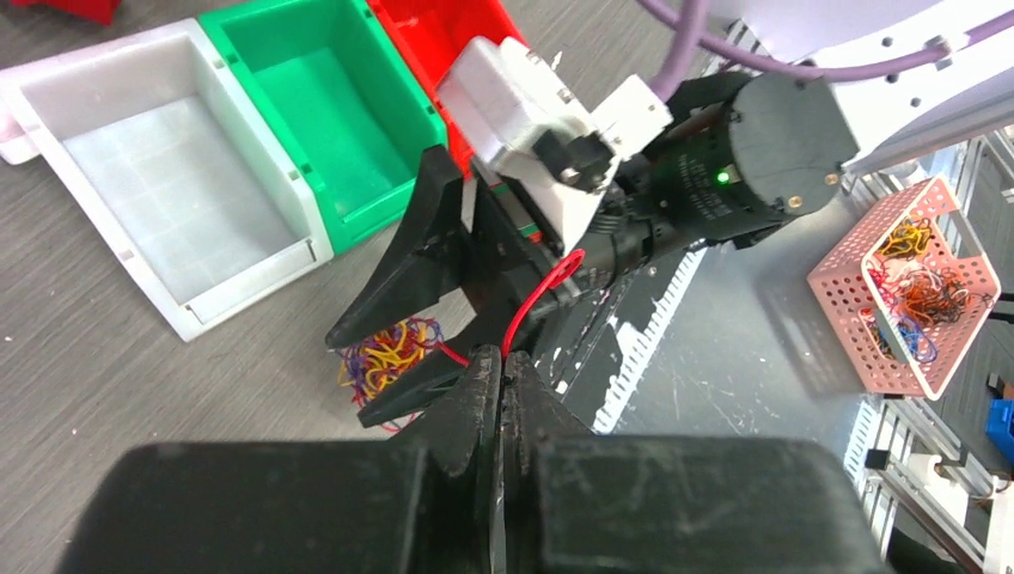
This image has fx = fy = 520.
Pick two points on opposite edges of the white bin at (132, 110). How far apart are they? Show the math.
Real size ≈ 12.1 cm
Edge pixels: (89, 216), (252, 105)
Apparent size = √((252 - 89)² + (216 - 105)²) = 197 px
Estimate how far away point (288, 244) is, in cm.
42.1
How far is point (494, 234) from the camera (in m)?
0.221
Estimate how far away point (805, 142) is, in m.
0.194
